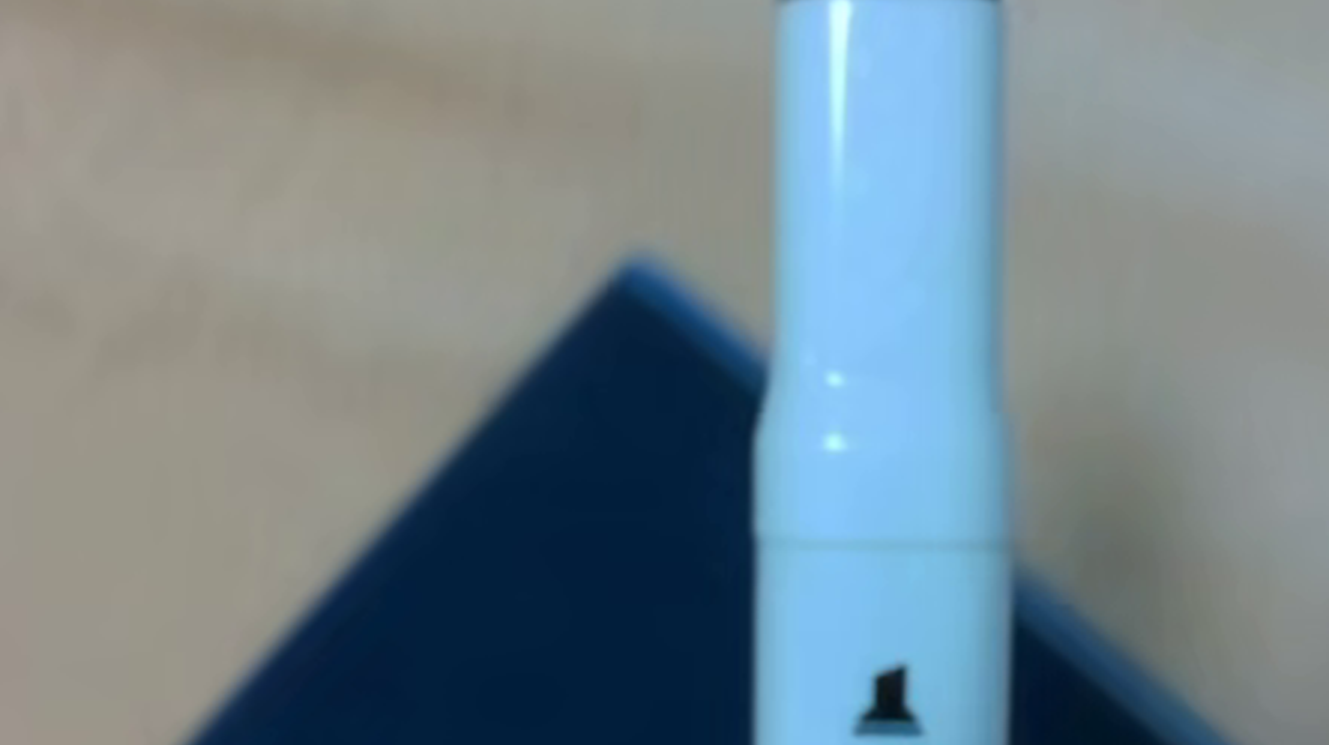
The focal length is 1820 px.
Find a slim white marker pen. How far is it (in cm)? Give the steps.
Pixel: (881, 504)
Endpoints: (758, 590), (1010, 590)
Apparent size = 1010 − 758 = 252 px
Actual size ≈ 1.5 cm
Depth = focal length × actual size ÷ apparent size = 1820 × 1.5 ÷ 252 = 10.8 cm
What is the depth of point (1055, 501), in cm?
23.9
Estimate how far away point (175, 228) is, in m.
0.228
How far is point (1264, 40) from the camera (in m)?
0.221
